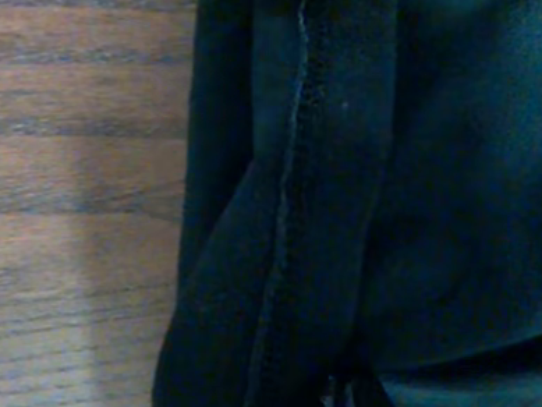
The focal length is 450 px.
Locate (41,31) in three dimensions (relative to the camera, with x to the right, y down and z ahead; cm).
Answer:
(-4.2, -3.2, 9.2)

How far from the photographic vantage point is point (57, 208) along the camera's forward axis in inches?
3.73

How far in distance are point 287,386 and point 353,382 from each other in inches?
0.77

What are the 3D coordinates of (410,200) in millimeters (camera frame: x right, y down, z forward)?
(30, -1, 93)

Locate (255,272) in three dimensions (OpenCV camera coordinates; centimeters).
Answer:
(-0.3, 1.4, 9.2)

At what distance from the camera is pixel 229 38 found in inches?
3.56

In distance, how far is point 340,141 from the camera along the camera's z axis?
91mm

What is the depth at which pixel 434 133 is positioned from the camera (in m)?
0.091

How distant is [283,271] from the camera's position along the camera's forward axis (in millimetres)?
92

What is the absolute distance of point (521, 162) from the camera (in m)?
0.091

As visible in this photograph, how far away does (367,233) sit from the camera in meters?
0.093

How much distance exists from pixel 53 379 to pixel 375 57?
0.305 ft

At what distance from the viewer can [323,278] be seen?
0.306ft

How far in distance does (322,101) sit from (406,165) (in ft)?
0.072

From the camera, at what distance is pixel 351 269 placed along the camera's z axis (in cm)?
9.4

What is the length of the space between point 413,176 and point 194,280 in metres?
0.050

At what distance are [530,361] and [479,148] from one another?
49 mm

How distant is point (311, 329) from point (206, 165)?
0.040 metres
